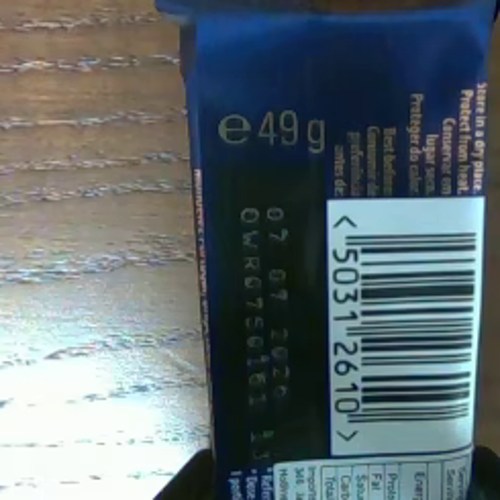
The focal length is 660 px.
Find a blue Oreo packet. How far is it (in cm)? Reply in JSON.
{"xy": [333, 96], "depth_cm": 7.5}
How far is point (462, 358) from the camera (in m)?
0.08
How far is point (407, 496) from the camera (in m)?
0.08
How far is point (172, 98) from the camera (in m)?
0.08
